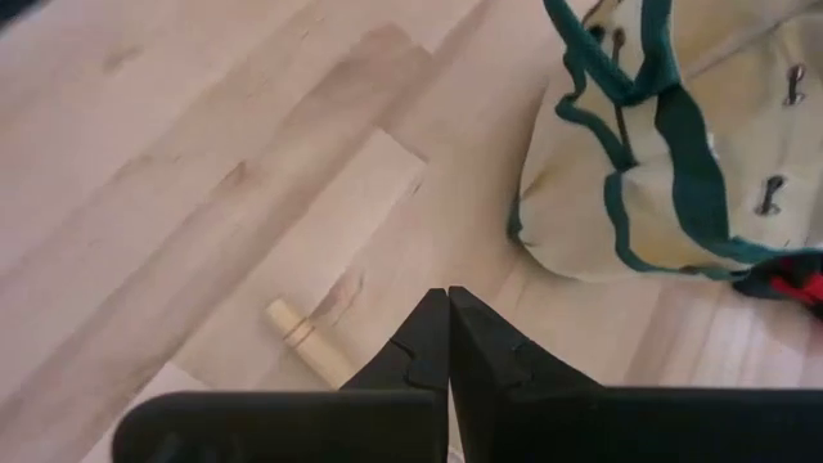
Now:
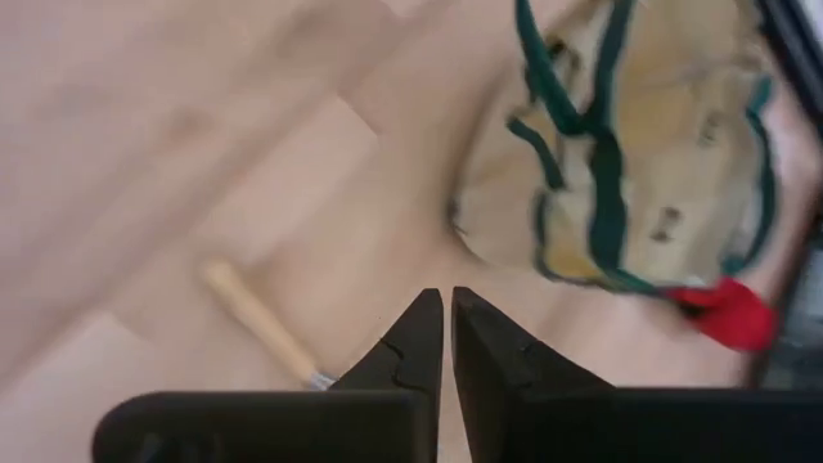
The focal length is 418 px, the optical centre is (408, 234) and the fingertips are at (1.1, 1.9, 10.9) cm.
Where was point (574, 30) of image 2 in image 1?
[609, 8]
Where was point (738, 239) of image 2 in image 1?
out of view
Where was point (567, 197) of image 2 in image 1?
[639, 171]
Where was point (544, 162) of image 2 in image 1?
[606, 144]
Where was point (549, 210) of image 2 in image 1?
[623, 192]
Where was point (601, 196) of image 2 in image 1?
[678, 159]
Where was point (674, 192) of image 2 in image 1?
[771, 159]
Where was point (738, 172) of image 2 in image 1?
out of view
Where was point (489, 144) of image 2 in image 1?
[540, 142]
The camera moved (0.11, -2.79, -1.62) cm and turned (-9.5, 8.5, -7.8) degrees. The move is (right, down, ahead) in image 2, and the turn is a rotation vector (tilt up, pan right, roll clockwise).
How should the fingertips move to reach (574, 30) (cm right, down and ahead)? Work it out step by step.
Same point in image 1: (609, 8)
Lens distortion: small
Corrected for the turn = (609, 8) rotated by (9.5, -8.5, 7.8) degrees = (587, -44)
Disparity in y = -44 - 30 = -74 px
Pixels from centre = -44 - 234 = -278 px
Depth = (focal length · move down - pixels from centre · move ahead) / disparity = (418 · (-2.79) - (-278) · (-1.62)) / (-74) = (-1166.22 - 450.36) / (-74) = -1616.58 / (-74) = 21.8 cm
Right of the camera ≈ 8.8 cm
Down from the camera ≈ -10.8 cm
Offset = (right, down, depth) - fingertips = (8.8, -10.8, 21.8) - (1.1, 1.9, 10.9) = (7.7, -12.7, 10.9) cm
Between the fingers? no
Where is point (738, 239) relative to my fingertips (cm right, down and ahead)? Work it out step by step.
Same point in image 1: out of view, so can't triangulate
Depth by eye ≈ 22.4 cm
Right of the camera ≈ 17.9 cm
Down from the camera ≈ 0.3 cm
Offset = (right, down, depth) - fingertips = (17.9, 0.3, 22.4) - (1.1, 1.9, 10.9) = (16.8, -1.6, 11.5) cm
Between the fingers? no
